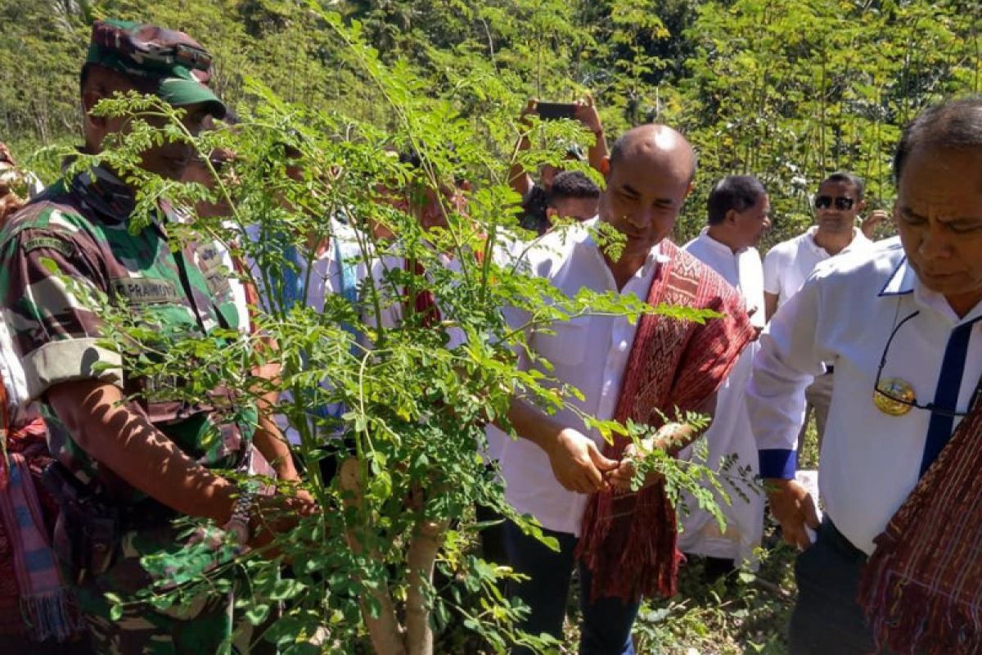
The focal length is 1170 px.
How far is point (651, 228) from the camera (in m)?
2.417
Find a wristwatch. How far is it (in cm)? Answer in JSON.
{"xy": [240, 516], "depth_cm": 176.8}
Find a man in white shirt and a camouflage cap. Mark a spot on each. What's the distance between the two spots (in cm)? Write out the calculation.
Man in white shirt: pixel (731, 419), depth ~ 376.8 cm
Camouflage cap: pixel (156, 60), depth ~ 206.4 cm
Difference across the image ~ 157.1 cm
Depth difference = 376.8 - 206.4 = 170.4 cm
Straight-line distance = sqrt(difference across the image**2 + depth difference**2) = sqrt(157.1**2 + 170.4**2) = 231.8 cm
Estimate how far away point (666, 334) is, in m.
2.463
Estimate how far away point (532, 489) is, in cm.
257.1
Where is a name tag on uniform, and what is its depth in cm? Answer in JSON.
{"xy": [146, 290], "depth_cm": 202.1}
